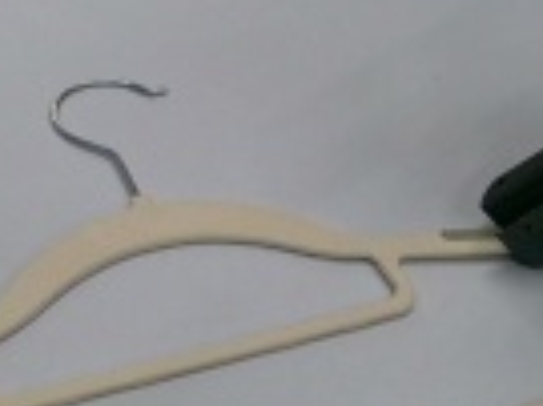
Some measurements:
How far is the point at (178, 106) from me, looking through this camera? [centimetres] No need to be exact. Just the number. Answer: 37
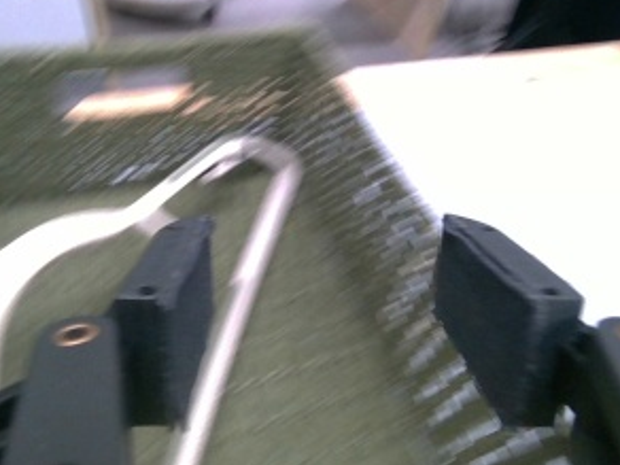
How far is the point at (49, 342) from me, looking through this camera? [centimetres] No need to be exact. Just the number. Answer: 6
